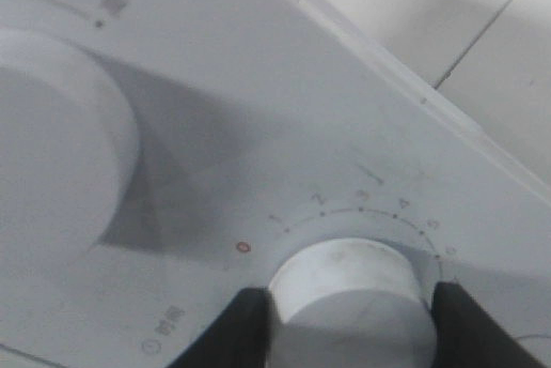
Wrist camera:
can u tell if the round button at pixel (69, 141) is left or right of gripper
left
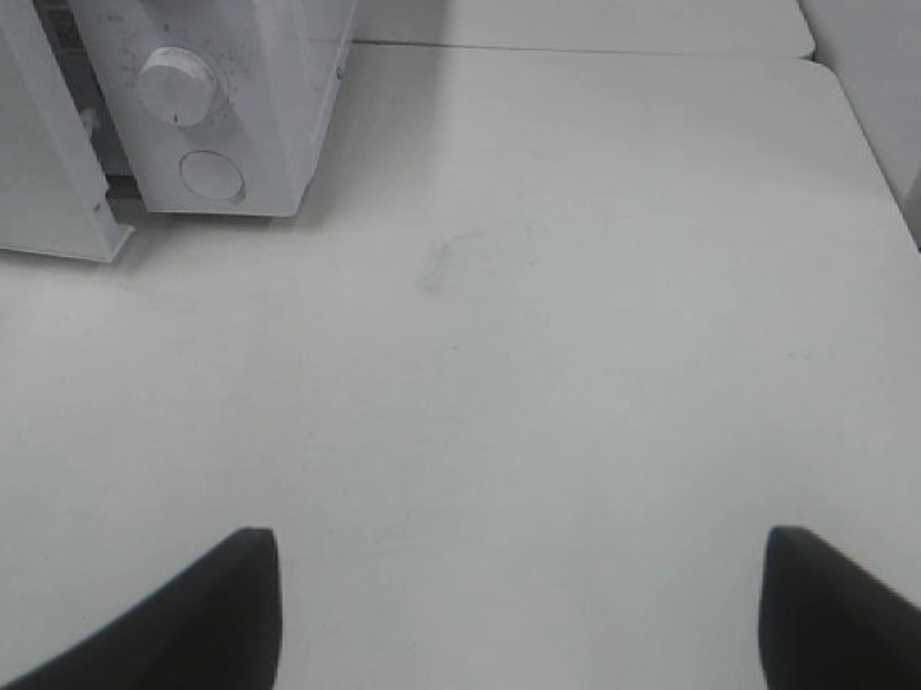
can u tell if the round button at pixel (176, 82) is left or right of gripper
left
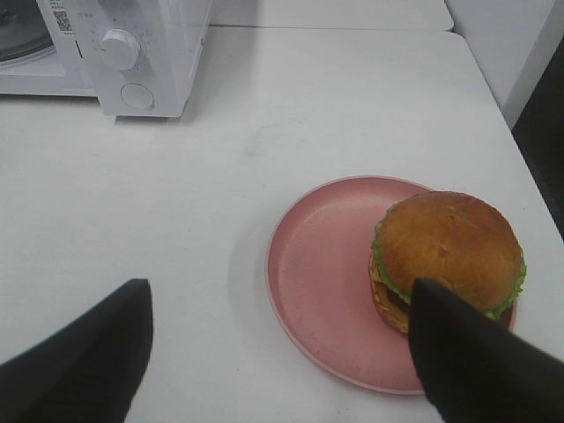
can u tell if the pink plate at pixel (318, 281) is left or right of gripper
right
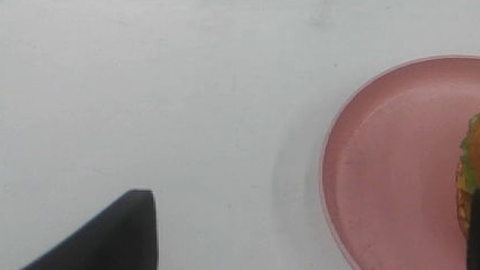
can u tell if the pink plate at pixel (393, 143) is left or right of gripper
right
